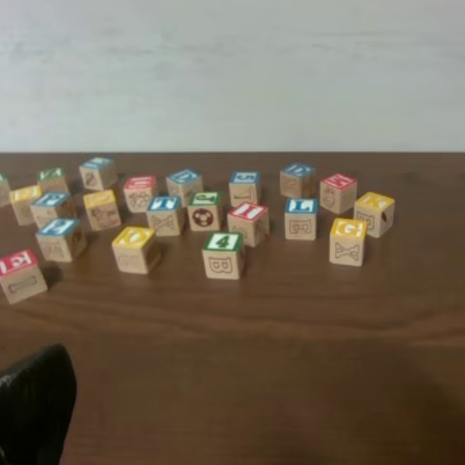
**Question:** How should I move, left or right, to get my gripper in line with the block at (18, 275)?
**Answer:** Relative to the gripper, the block at (18, 275) is on the left.

**Question:** Please report the distance between the lens and the block at (18, 275).
**Answer:** As far as I can tell, the block at (18, 275) is 36 cm from the camera.

